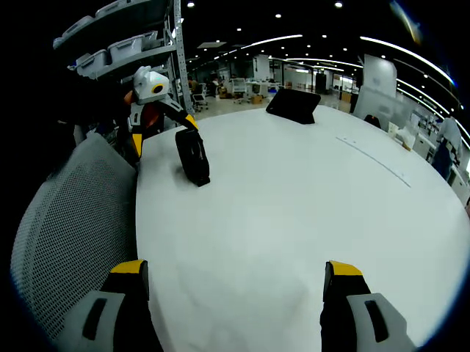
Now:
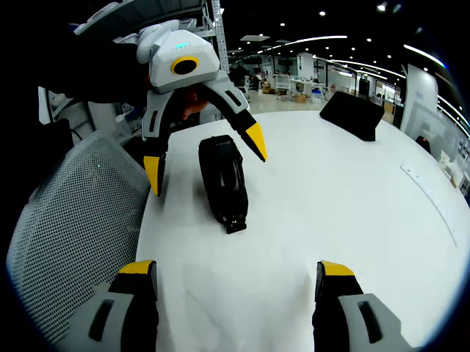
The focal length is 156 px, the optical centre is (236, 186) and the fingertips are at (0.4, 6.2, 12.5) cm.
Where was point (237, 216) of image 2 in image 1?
[204, 176]
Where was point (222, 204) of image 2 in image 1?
[194, 168]
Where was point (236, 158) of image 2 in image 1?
[199, 139]
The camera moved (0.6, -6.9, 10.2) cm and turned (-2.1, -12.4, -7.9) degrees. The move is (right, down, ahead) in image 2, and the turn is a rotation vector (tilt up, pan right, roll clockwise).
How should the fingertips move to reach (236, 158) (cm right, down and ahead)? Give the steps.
In image 1: (199, 139)
Lens distortion: too large to triangulate
Depth ≈ 16.3 cm
Right of the camera = (x − centre x) × depth / focal length = (236 − 236) × 16.3 / 156 = 0.0 cm
Down from the camera = (y − centre y) × depth / focal length = (158 − 186) × 16.3 / 156 = -2.9 cm
Offset = (right, down, depth) − fingertips = (0.0, -2.9, 16.3) − (0.4, 6.2, 12.5) = (-0.4, -9.1, 3.8) cm
Between the fingers? no
